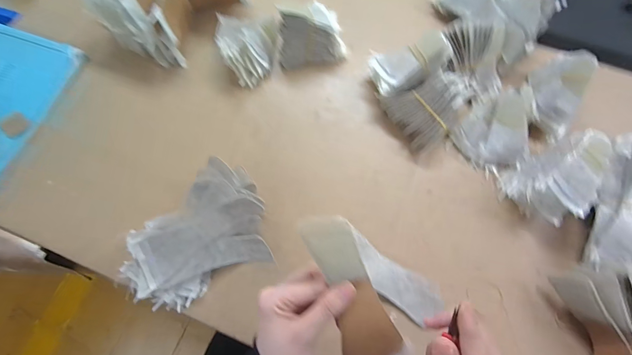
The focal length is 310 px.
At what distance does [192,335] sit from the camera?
1.071 m

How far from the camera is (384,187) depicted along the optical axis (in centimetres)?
45.1

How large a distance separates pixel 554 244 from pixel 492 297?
0.117 meters

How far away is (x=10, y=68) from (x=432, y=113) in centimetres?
65.9

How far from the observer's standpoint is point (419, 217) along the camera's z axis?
43.8 centimetres

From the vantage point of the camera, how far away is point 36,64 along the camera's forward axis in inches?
19.14

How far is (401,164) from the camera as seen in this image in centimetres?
45.7

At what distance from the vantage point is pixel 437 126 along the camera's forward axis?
432 millimetres

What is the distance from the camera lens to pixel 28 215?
1.440ft

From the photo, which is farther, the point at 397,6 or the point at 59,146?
the point at 397,6

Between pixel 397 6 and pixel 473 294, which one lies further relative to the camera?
pixel 397 6

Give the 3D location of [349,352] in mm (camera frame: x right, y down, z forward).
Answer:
(28, 148, 261)

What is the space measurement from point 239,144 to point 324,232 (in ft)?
0.904

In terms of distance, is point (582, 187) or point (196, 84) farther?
point (196, 84)

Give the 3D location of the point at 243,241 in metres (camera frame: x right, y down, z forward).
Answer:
(-0.096, 0.085, 0.409)

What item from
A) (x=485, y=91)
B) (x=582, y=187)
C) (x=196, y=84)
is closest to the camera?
(x=582, y=187)

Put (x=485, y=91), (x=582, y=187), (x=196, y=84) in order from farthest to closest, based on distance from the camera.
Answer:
(x=196, y=84)
(x=485, y=91)
(x=582, y=187)

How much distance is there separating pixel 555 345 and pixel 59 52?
0.828 metres

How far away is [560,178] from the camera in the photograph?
0.379m

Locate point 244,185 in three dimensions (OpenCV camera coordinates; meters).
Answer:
(-0.099, 0.011, 0.425)

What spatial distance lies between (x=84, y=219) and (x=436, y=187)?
523 mm

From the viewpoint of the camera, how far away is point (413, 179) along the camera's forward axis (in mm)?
451

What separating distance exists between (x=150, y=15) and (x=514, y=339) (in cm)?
64.7
